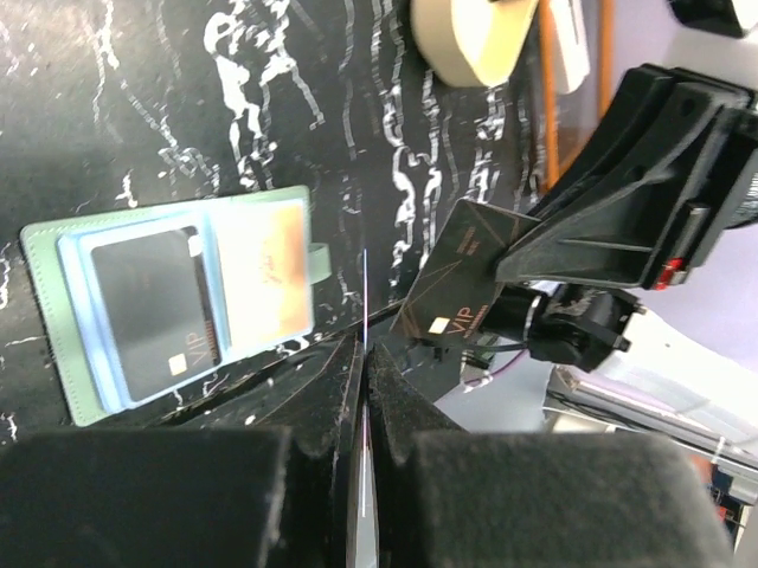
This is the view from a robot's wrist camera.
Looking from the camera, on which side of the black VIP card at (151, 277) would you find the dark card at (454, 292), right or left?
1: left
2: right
2
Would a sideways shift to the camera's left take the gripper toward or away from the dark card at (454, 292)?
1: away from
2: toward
1
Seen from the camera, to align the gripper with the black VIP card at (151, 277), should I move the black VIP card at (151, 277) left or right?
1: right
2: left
1
